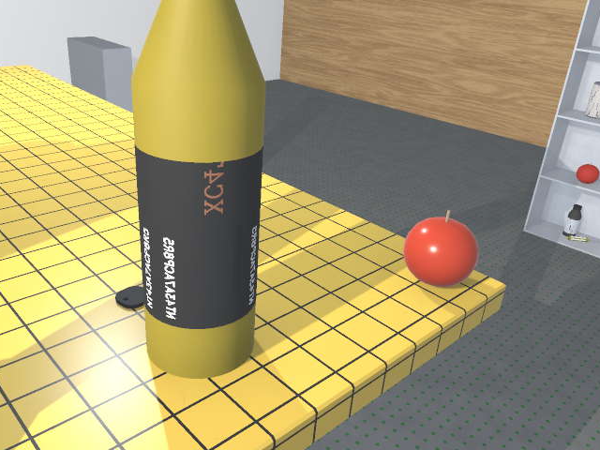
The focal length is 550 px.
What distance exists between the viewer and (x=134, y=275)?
1.540 ft

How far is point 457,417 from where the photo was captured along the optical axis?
50.77 inches

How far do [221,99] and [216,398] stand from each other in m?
0.185

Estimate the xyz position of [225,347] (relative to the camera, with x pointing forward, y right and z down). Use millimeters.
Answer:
(358, -49, 80)

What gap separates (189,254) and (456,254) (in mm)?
236

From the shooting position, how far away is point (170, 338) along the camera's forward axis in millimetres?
350

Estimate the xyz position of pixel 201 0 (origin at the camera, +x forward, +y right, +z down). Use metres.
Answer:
(0.279, -0.050, -0.114)

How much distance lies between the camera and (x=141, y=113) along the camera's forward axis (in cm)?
29.7

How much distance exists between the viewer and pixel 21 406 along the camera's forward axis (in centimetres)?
32.8

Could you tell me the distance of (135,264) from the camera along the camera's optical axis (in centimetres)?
48.5

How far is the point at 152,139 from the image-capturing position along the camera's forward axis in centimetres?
29.7

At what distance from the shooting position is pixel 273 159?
2.822 metres

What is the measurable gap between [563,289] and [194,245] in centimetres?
181.8

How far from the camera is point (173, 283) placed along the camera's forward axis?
331 mm

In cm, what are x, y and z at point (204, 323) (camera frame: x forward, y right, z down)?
(34.3, -5.9, 6.2)

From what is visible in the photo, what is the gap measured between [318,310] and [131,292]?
15.0cm

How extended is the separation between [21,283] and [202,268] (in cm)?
20.9

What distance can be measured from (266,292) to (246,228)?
5.56 inches
